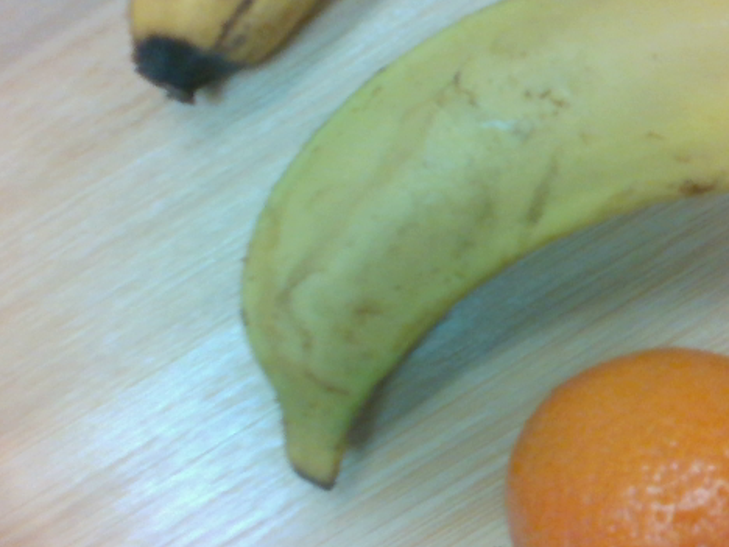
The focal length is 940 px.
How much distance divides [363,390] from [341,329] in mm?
14

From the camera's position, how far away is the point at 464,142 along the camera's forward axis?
0.148 m

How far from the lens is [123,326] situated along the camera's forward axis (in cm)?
20.1

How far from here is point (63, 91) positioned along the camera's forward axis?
7.97 inches

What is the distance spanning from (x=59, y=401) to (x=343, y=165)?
3.41 inches

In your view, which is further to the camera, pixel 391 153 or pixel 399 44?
pixel 399 44

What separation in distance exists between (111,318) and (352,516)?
0.065m

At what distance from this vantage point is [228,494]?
0.199 meters

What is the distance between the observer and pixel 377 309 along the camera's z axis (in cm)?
16.1

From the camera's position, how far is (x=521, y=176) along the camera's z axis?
147 mm

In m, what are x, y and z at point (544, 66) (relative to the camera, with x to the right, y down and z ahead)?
(0.028, -0.032, 0.145)

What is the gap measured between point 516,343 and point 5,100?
119 millimetres

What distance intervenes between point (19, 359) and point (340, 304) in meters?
0.080

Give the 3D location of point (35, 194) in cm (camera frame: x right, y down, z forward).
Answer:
(-6.9, -1.7, 20.3)

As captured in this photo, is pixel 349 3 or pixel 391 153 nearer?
pixel 391 153

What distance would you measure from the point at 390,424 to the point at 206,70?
0.081m

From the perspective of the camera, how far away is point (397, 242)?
15.5cm

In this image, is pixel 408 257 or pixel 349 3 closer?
pixel 408 257

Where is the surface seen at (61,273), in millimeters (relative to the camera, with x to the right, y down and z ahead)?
(-63, 0, 202)

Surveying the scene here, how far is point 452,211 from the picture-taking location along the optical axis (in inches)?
5.94

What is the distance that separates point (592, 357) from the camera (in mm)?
190
